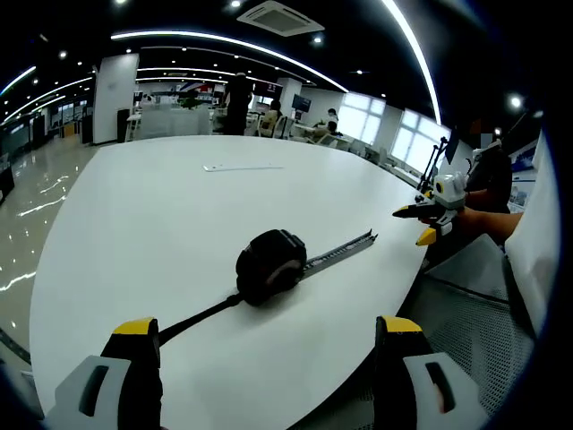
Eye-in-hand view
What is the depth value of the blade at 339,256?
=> Roughly 32.0 centimetres.
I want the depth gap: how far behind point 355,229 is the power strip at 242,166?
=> 17.3 centimetres, approximately.
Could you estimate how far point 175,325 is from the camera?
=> About 16.9 centimetres.
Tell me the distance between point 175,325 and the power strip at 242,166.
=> That's roughly 52.6 centimetres.
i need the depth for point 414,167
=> About 385.0 centimetres from the camera.
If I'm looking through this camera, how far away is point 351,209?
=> I'd estimate 50.9 centimetres.
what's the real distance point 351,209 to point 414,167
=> Close to 502.0 centimetres.
